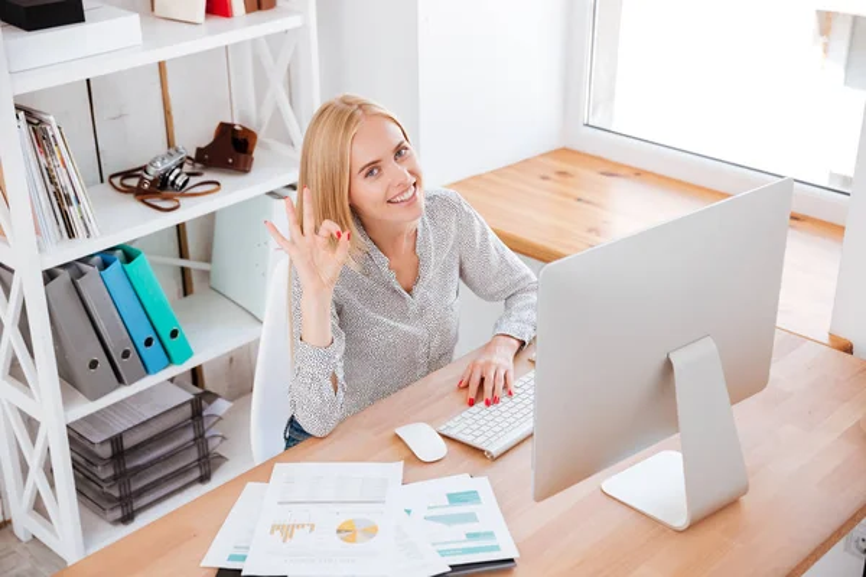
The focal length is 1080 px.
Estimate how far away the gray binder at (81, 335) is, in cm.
244.3
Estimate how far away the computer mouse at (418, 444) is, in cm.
175.6
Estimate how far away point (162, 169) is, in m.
2.570
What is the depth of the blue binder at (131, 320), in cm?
251.2
